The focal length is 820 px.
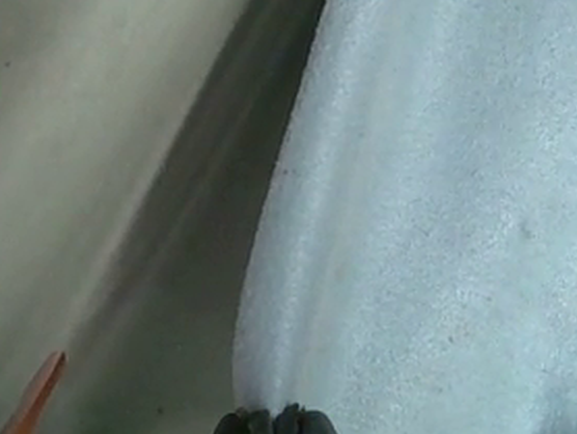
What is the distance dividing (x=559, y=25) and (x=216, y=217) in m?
0.061

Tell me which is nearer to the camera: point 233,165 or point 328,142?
point 328,142

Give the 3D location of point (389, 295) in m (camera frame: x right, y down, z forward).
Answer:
(0.014, 0.011, 0.114)

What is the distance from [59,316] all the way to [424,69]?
0.068 m

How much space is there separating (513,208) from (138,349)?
6.3cm

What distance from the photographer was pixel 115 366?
0.134m

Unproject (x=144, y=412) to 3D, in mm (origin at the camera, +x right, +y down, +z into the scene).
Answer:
(-24, 32, 133)

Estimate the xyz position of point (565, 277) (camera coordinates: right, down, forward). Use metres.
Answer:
(0.040, 0.009, 0.121)

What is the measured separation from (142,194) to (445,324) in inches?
2.03

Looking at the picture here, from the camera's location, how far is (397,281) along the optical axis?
0.114 metres

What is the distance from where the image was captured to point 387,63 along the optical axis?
113 mm

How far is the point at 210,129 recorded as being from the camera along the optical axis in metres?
0.134

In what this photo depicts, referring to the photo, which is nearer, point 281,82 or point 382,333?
point 382,333

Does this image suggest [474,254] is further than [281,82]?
No

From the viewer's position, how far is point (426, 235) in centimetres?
11.6

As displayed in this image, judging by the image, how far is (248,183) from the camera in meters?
0.135

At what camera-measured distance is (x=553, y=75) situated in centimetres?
12.1

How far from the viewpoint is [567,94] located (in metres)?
0.121

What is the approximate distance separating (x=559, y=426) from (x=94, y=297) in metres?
0.074

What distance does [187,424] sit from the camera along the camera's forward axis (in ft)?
0.435

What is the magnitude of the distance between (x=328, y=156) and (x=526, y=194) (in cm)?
3.2
